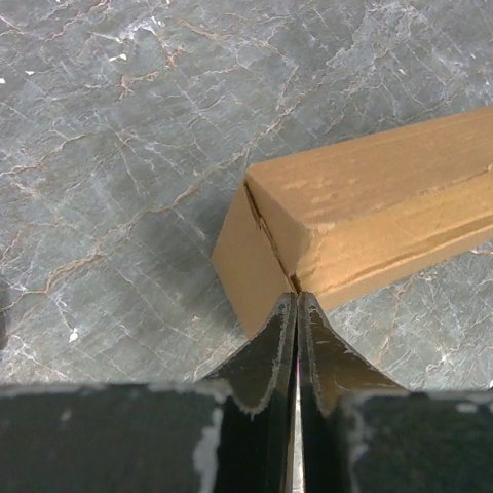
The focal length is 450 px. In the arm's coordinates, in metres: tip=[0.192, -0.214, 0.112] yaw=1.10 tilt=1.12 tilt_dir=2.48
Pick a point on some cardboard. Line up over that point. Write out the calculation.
Cardboard: at (376, 204)
Going straight down, the gripper lands at: (238, 315)
Gap right in the picture ≈ 0.023 m
Gap up in the picture ≈ 0.033 m
Picture right, in the arm's axes = (cos(yaw), sin(yaw)) = (cos(1.10), sin(1.10)) = (0.454, 0.891)
Picture up, in the arm's axes = (-sin(yaw), cos(yaw)) = (-0.891, 0.454)
Move = gap right × picture right + gap up × picture up = 0.023 × (0.454, 0.891) + 0.033 × (-0.891, 0.454) = (-0.019, 0.035) m
Goal = tip + move = (0.192, -0.214) + (-0.019, 0.035) = (0.173, -0.179) m
Length of the move = √((-0.019)² + 0.035²) = 0.040 m
Already lined up (within 0.02 m)? 0.040 ≥ 0.02, so no
